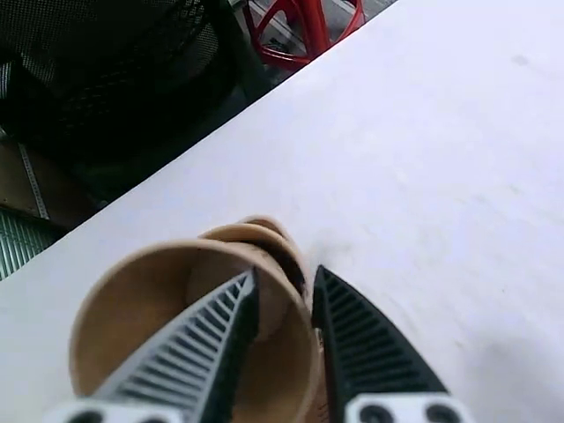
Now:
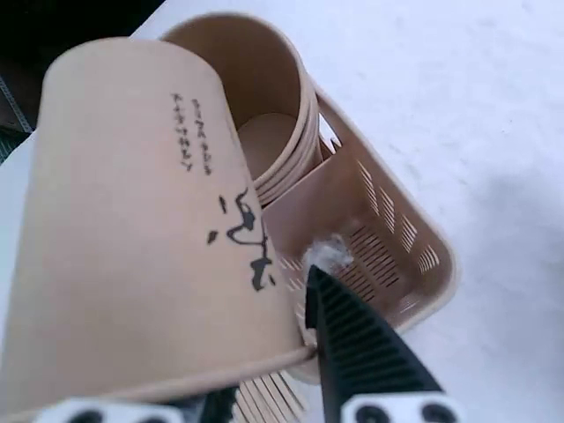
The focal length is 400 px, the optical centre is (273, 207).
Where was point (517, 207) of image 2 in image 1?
[511, 375]
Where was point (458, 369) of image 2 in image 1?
out of view
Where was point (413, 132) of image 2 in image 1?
[412, 289]
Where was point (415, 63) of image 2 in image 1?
[413, 225]
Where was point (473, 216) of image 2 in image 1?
[469, 380]
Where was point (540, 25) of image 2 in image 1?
[526, 203]
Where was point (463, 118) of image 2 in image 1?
[457, 281]
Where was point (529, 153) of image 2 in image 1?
[520, 322]
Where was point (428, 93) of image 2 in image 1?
[425, 254]
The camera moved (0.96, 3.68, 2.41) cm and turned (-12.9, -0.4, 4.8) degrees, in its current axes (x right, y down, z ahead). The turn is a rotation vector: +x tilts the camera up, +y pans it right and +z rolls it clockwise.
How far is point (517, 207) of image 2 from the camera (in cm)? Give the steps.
In image 1: (511, 375)
Lens distortion: small
Without the rotation = (511, 375) rotated by (12.9, 0.4, -4.8) degrees = (509, 258)
Parallax in y = 258 − 207 = 51 px
Pixels from centre = 258 − 207 = 51 px
Depth = (focal length × move down − pixels from centre × move ahead) ÷ parallax = (400 × 3.68 − 51 × 2.41) ÷ 51 = (1472 − 122.91) ÷ 51 = 1349.09 ÷ 51 = 26.5 cm
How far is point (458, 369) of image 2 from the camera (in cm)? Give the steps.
In image 1: out of view, so can't triangulate
Depth by eye ≈ 26.4 cm
